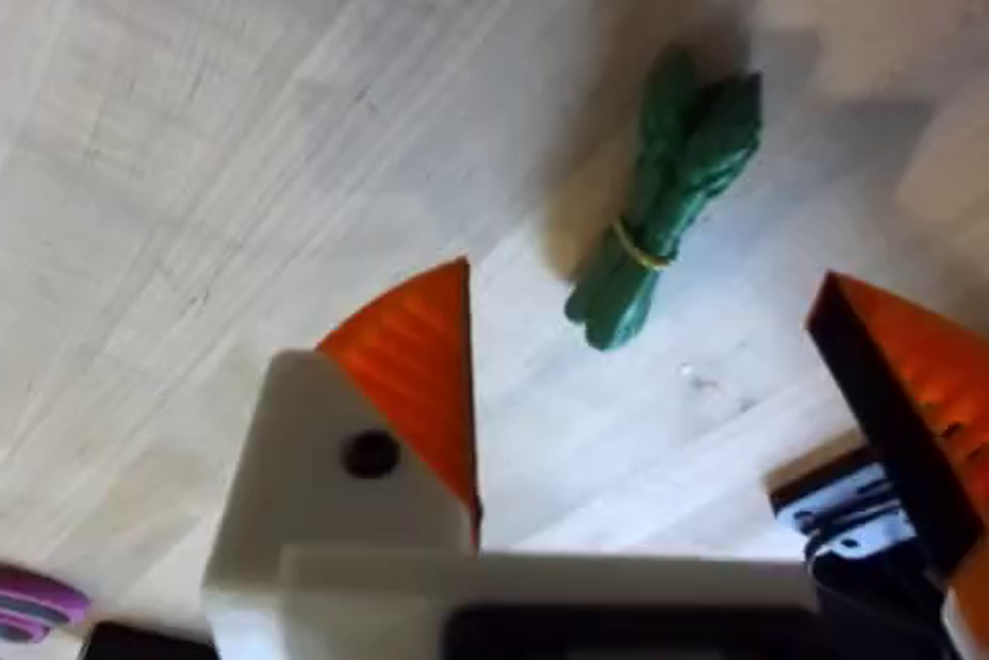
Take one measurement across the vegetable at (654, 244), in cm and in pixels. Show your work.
Real span ≈ 7.9 cm
Edge pixels: (617, 347), (713, 84)
Span in the image = sqrt((713 - 617)^2 + (347 - 84)^2) = 280 px
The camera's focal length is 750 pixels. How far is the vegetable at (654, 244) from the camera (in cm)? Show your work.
Distance from the camera = focal length * real span / span in the image = 750 * 7.9 / 280 = 21.2 cm
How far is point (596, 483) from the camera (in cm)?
32.2
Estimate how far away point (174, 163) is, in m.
0.23
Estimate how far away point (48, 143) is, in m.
0.22
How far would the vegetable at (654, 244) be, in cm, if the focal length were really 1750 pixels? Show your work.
Distance from the camera = focal length * real span / span in the image = 1750 * 7.9 / 280 = 49.4 cm
